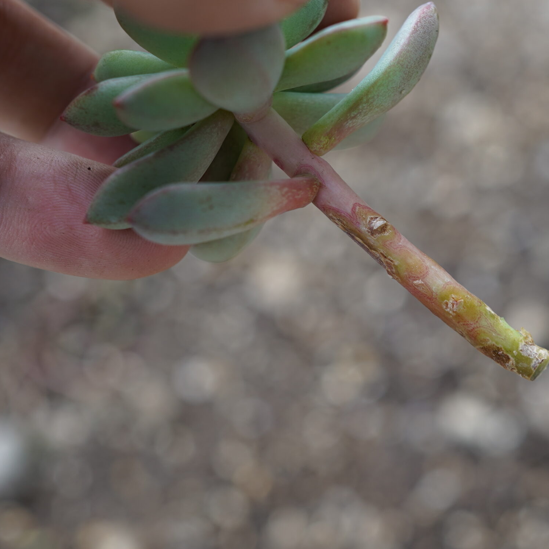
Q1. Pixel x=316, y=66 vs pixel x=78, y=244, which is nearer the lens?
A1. Pixel x=316, y=66

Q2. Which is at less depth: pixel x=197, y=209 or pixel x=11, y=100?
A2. Pixel x=197, y=209

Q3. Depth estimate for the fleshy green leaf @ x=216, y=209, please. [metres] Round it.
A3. 0.11 m

